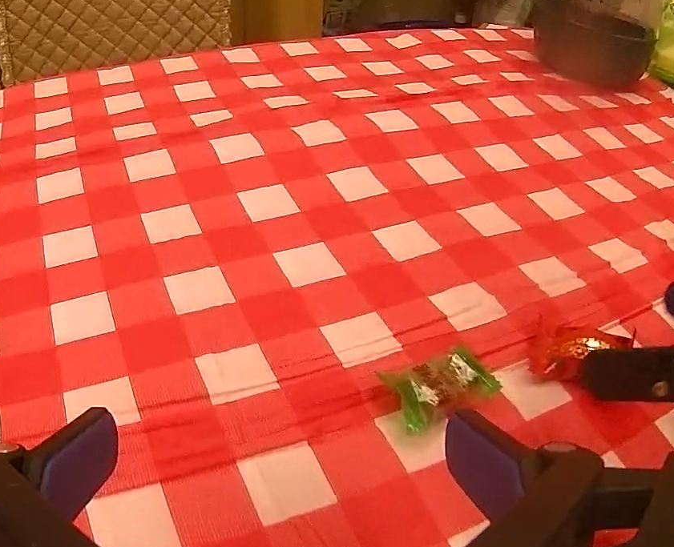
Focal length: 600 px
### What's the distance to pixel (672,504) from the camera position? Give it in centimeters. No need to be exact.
7 centimeters

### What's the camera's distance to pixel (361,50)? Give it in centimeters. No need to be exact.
52 centimeters

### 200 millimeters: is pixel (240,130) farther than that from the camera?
yes

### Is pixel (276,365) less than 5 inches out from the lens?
no

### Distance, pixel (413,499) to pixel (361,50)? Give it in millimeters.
434 millimeters

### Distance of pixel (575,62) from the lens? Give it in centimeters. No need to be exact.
50 centimeters

